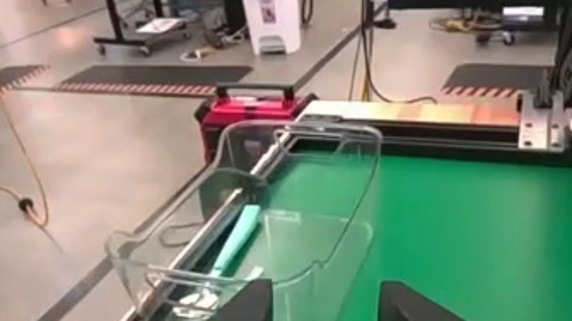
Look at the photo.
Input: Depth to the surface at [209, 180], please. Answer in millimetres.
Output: about 658 mm
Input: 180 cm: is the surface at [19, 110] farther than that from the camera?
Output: yes
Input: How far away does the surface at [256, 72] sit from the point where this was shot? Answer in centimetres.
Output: about 375.3 cm
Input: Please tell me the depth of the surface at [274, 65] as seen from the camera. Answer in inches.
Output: about 150.3 in
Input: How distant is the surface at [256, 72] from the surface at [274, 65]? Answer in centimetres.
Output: about 14.1 cm
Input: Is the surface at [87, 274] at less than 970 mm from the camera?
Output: no
